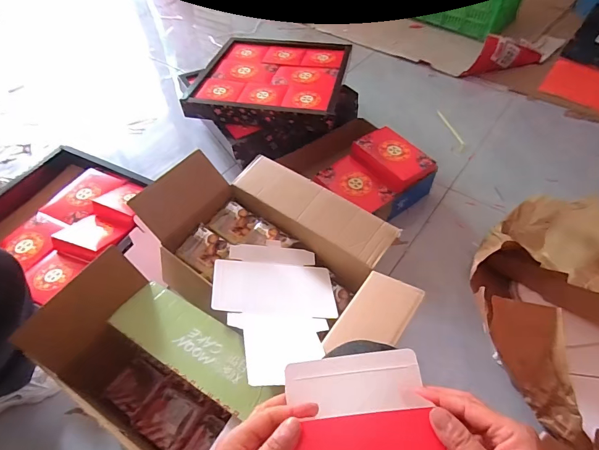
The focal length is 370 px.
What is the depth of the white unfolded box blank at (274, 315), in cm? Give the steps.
Edge pixels: (274, 244), (274, 385)
Physical span ≈ 25.3 cm
Apparent span = 385 − 244 = 141 px
Distance from the camera = focal length × physical span ÷ apparent span = 370 × 25.3 ÷ 141 = 66.4 cm
